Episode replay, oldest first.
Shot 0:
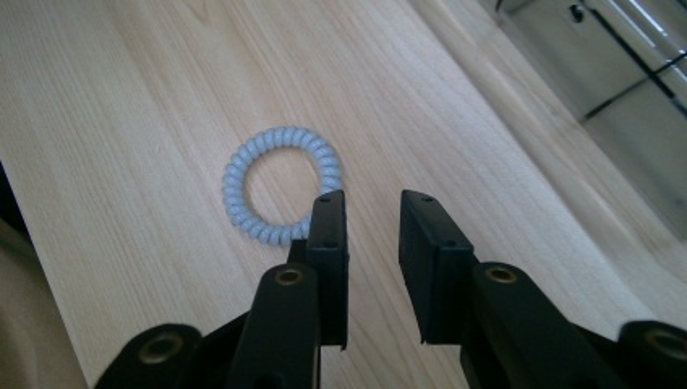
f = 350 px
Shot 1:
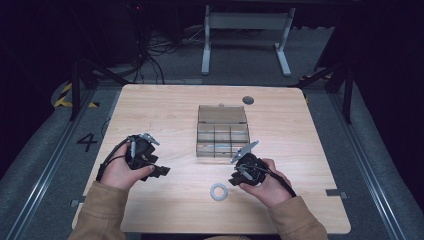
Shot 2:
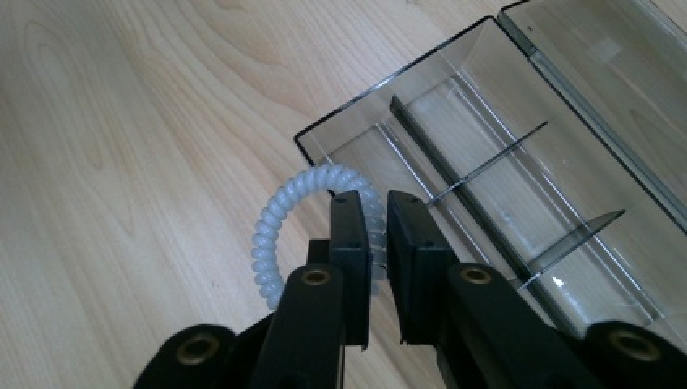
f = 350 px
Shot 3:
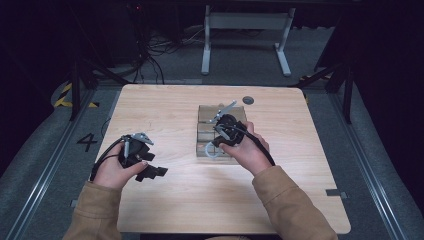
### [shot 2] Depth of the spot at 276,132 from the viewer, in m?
0.220 m

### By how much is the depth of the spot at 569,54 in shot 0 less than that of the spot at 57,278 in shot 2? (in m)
0.050 m

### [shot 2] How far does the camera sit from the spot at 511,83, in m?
0.213 m

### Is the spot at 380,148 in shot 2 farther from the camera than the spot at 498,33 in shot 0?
Yes

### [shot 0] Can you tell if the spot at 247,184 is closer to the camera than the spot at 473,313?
No

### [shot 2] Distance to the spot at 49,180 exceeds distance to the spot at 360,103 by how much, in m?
0.038 m

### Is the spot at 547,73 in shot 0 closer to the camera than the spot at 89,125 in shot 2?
Yes

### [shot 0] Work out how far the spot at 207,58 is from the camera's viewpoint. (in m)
0.173 m

